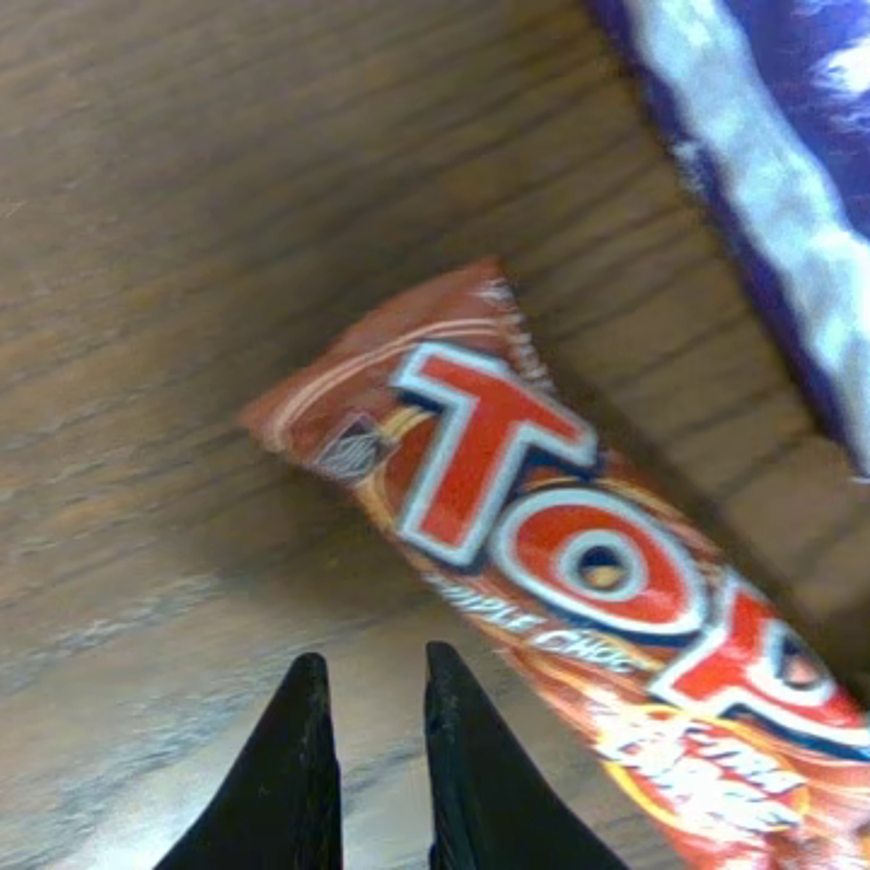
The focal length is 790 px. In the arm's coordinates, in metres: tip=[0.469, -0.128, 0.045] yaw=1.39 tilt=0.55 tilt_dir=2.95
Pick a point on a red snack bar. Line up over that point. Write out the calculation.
Red snack bar: pixel (663, 656)
Spot straight below the gripper: (355, 654)
Gap right in the image ≈ 0.048 m
Gap up in the image ≈ 0.004 m
Image right, in the arm's axes = (cos(yaw), sin(yaw)) = (cos(1.39), sin(1.39)) = (0.180, 0.984)
Image up, in the arm's axes = (-sin(yaw), cos(yaw)) = (-0.984, 0.180)
Move = gap right × image right + gap up × image up = 0.048 × (0.180, 0.984) + 0.004 × (-0.984, 0.180) = (0.005, 0.048) m
New position = tip + move = (0.469, -0.128) + (0.005, 0.048) = (0.474, -0.080) m
Distance to move = √(0.005² + 0.048²) = 0.048 m
Lined up already (within 0.02 m)? 0.048 ≥ 0.02, so no
